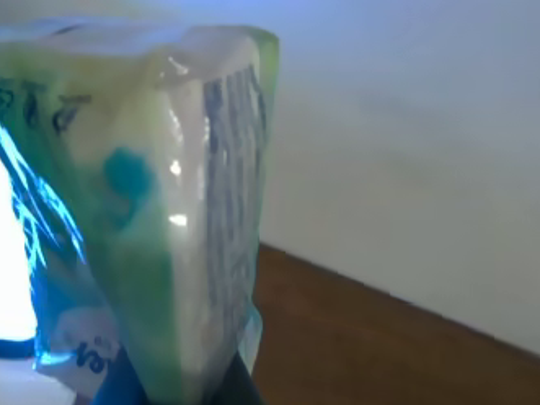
<question>At what distance from the camera does the surface at (80, 8) appear?
(a) 13.8 cm
(b) 19.9 cm
(c) 28.9 cm</question>
<answer>(b)</answer>
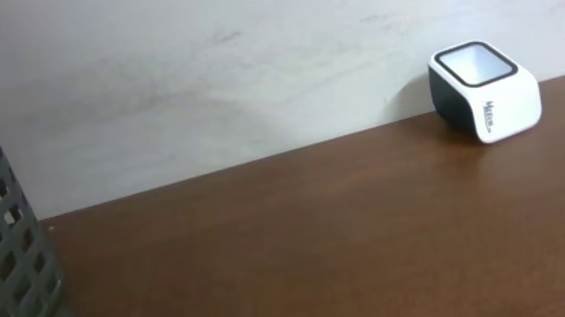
<question>At what distance from the camera does the surface at (530, 22) appear?
(a) 6.4 cm
(b) 27.8 cm
(c) 13.4 cm
(d) 57.8 cm</question>
<answer>(d)</answer>
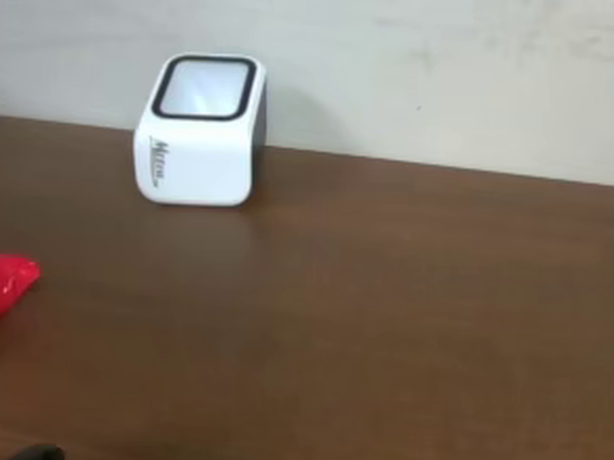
<question>At what distance from the camera does the surface at (592, 238) appear?
(a) 11.9 cm
(b) 105.5 cm
(c) 51.1 cm
(d) 24.7 cm</question>
<answer>(c)</answer>
